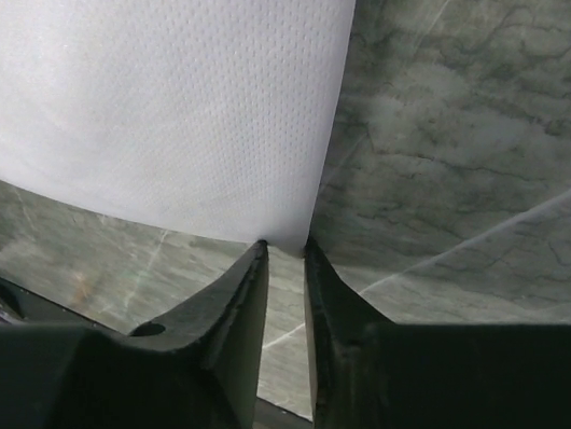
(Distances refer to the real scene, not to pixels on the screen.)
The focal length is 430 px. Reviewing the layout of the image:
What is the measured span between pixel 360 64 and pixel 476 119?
0.027 meters

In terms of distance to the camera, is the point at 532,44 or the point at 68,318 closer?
the point at 532,44

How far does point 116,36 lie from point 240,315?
0.067m

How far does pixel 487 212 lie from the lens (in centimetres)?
10.5

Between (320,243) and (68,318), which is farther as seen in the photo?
(68,318)

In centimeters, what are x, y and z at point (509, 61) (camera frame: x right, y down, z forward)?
(4.1, -2.8, 7.5)

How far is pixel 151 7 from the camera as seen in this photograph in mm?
85

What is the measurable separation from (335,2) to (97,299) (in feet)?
0.995

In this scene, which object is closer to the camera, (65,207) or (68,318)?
(65,207)

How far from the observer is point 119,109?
4.41 inches

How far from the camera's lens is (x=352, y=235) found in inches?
5.30

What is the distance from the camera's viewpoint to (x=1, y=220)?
0.268m

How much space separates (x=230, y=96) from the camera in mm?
97

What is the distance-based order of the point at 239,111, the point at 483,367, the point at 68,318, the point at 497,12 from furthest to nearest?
the point at 68,318, the point at 239,111, the point at 497,12, the point at 483,367

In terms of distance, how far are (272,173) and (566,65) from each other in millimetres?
70

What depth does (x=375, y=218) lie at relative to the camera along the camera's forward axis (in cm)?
12.4

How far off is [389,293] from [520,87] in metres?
0.091

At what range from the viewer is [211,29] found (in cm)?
8.5

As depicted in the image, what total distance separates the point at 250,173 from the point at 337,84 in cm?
3.7

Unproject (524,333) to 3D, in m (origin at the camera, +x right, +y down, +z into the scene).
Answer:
(0.019, 0.009, 0.033)

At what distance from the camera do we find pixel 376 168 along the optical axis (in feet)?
0.356

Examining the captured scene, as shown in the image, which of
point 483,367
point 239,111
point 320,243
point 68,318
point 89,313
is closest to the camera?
point 483,367

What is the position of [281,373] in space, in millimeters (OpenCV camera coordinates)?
(-2, 101, 275)
